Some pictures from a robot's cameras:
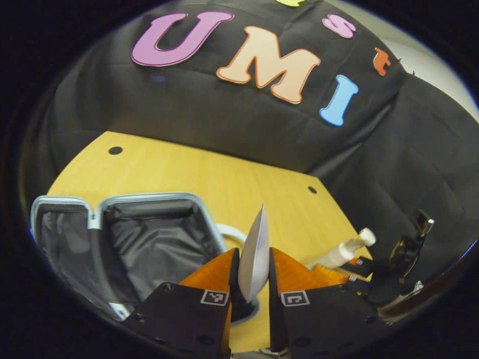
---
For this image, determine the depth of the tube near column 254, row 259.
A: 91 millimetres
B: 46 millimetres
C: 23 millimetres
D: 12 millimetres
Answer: A: 91 millimetres
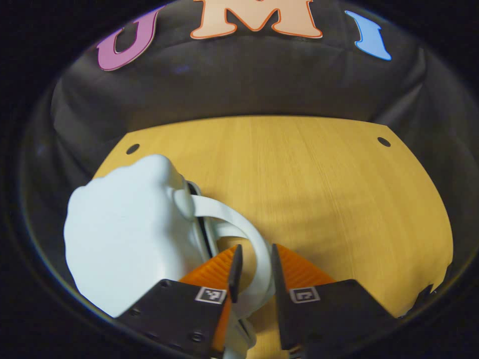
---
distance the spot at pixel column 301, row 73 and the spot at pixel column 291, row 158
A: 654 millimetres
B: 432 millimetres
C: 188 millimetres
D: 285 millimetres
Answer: D: 285 millimetres
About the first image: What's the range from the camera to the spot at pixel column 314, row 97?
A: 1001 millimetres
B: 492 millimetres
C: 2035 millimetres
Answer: B: 492 millimetres
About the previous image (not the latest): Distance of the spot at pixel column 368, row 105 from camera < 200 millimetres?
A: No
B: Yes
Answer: A: No
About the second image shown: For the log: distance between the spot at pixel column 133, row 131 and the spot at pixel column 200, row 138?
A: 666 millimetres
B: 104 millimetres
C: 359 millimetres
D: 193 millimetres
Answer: C: 359 millimetres
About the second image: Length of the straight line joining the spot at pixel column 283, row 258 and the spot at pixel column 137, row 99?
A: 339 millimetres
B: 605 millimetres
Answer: B: 605 millimetres
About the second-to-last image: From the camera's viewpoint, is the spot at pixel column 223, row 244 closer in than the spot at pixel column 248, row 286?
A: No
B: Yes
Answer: A: No
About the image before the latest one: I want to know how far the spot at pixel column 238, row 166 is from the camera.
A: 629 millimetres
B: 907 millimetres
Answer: A: 629 millimetres
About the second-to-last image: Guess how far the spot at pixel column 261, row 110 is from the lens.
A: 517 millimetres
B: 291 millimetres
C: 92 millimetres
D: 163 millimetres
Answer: A: 517 millimetres
